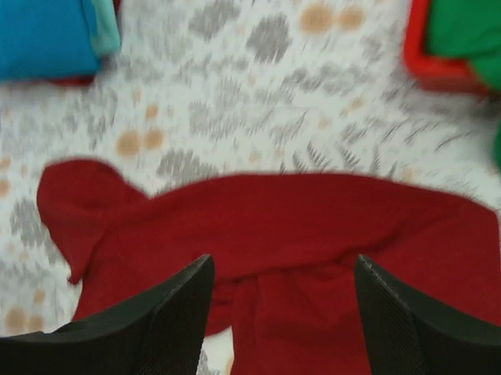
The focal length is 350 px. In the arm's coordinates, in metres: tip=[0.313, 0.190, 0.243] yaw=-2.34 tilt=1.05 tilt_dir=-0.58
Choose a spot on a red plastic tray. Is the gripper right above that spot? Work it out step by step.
Red plastic tray: pixel (436, 74)
Going straight down, the gripper lands at: (354, 265)
Error right in the picture ≈ 0.081 m
Error up in the picture ≈ 0.156 m
Picture right, in the arm's axes = (cos(yaw), sin(yaw)) = (cos(-2.34), sin(-2.34)) = (-0.696, -0.718)
Picture up, in the arm's axes = (-sin(yaw), cos(yaw)) = (0.718, -0.696)
Move = error right × picture right + error up × picture up = 0.081 × (-0.696, -0.718) + 0.156 × (0.718, -0.696) = (0.056, -0.167) m
Goal = tip + move = (0.313, 0.190) + (0.056, -0.167) = (0.369, 0.023) m
Length of the move = √(0.056² + (-0.167)²) = 0.176 m
Lined up (within 0.02 m)? 0.176 ≥ 0.02, so no
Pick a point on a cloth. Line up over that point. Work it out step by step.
Cloth: pixel (284, 236)
Going straight down, the gripper lands at: (354, 265)
Error right in the picture ≈ -0.065 m
Error up in the picture ≈ 0.030 m
Picture right, in the arm's axes = (cos(yaw), sin(yaw)) = (cos(-2.34), sin(-2.34)) = (-0.696, -0.718)
Picture up, in the arm's axes = (-sin(yaw), cos(yaw)) = (0.718, -0.696)
Move = error right × picture right + error up × picture up = -0.065 × (-0.696, -0.718) + 0.030 × (0.718, -0.696) = (0.067, 0.026) m
Goal = tip + move = (0.313, 0.190) + (0.067, 0.026) = (0.380, 0.216) m
Length of the move = √(0.067² + 0.026²) = 0.072 m
Lined up to begin with (within 0.02 m)? 0.072 ≥ 0.02, so no
